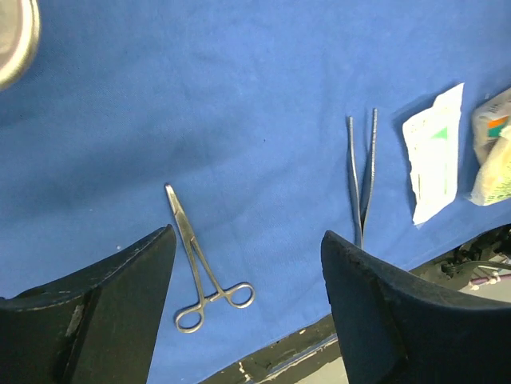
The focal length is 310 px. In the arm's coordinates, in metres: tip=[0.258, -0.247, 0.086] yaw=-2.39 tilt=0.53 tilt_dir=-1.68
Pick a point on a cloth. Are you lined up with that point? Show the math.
Cloth: pixel (220, 99)
Going straight down, the gripper lands at: (208, 178)
Error right in the picture ≈ 0.010 m
Error up in the picture ≈ 0.048 m
Picture right, in the arm's axes = (cos(yaw), sin(yaw)) = (cos(-2.39), sin(-2.39)) = (-0.731, -0.683)
Picture up, in the arm's axes = (-sin(yaw), cos(yaw)) = (0.683, -0.731)
Move = error right · picture right + error up · picture up = 0.010 · (-0.731, -0.683) + 0.048 · (0.683, -0.731) = (0.025, -0.042) m
Goal = tip + move = (0.258, -0.247) + (0.025, -0.042) = (0.283, -0.289) m
Distance to move = √(0.025² + (-0.042)²) = 0.049 m
Lined up (within 0.02 m)? 0.049 ≥ 0.02, so no
